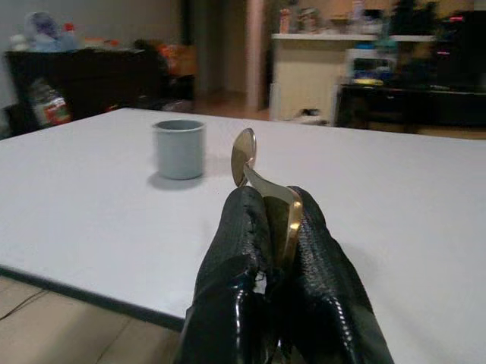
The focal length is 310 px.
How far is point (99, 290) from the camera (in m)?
0.251
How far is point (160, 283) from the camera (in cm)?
26.2
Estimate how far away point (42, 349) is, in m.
0.824
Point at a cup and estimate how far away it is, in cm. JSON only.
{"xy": [179, 149], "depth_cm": 43.2}
